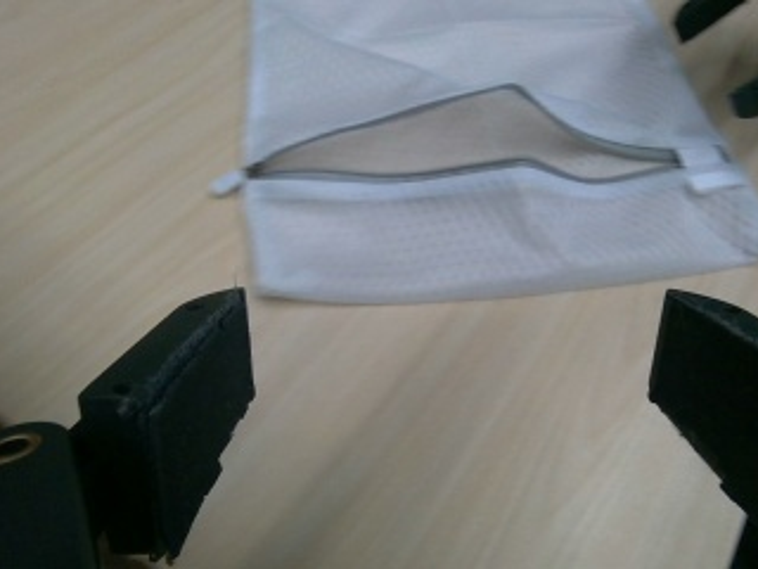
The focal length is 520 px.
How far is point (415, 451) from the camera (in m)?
0.217
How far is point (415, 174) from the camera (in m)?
0.281
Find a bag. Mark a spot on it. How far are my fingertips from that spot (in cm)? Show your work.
Where the fingertips would meet: pixel (451, 318), depth ≈ 11.4 cm
Bag: pixel (498, 224), depth ≈ 26.6 cm
Ahead = object depth - fingertip depth = 26.6 - 11.4 = 15.2 cm
Right of the fingertips ≈ 3.7 cm
Down from the fingertips ≈ -3.9 cm
Total distance = sqrt(ahead^2 + right^2 + down^2) = sqrt(15.2^2 + 3.7^2 + (-3.9)^2) = 16.1 cm
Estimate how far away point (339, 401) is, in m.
0.225
